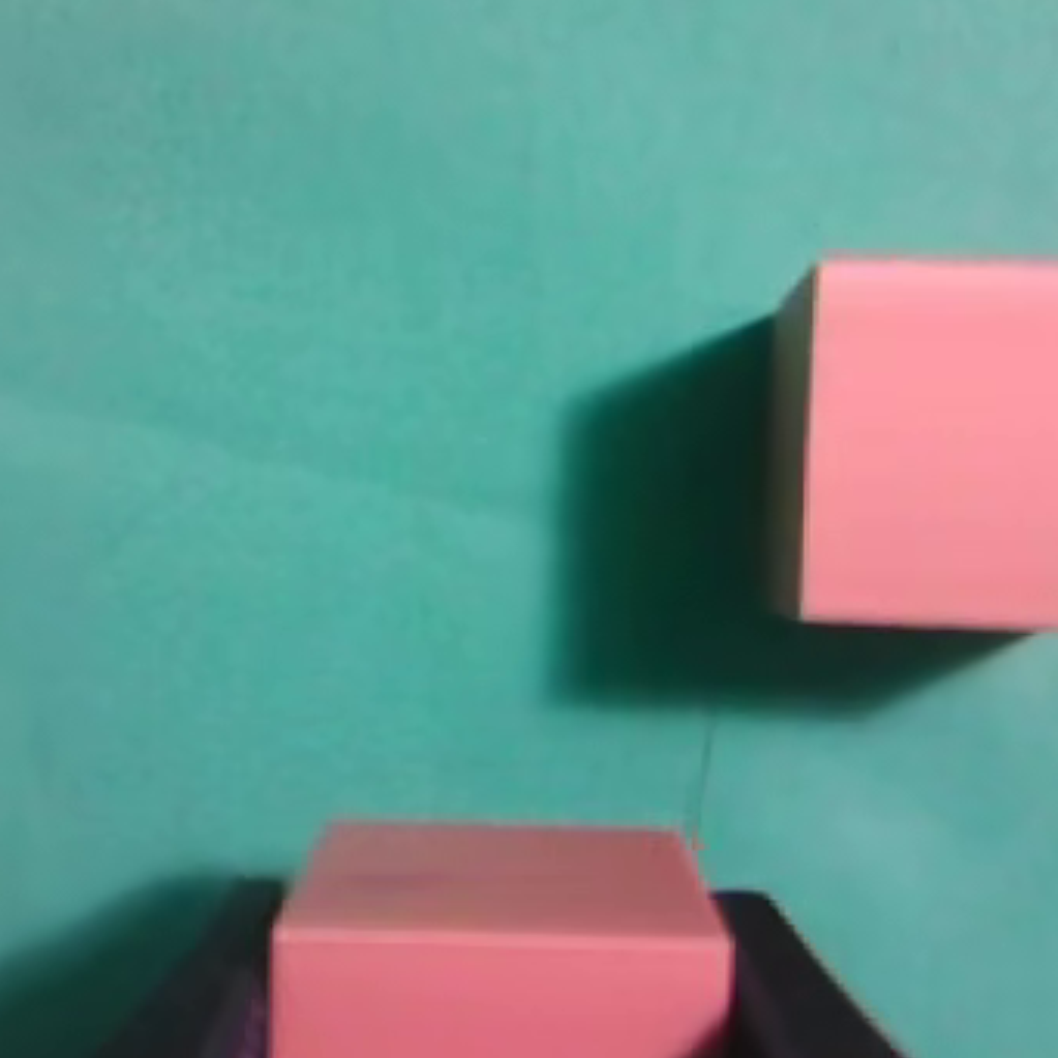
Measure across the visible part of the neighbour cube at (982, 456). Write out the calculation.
True size ≈ 3.1 cm
Edges: (978, 627), (987, 261)
Size in pixels = sqrt((987 - 978)^2 + (627 - 261)^2) = 366 px
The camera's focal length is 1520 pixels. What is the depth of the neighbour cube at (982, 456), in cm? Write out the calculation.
Depth = focal length * true size / size in pixels = 1520 * 3.1 / 366 = 12.9 cm
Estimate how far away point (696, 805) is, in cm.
15.8
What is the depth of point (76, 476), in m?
0.164
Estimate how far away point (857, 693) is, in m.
0.157
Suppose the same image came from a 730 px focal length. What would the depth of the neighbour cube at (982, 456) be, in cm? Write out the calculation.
Depth = focal length * true size / size in pixels = 730 * 3.1 / 366 = 6.2 cm
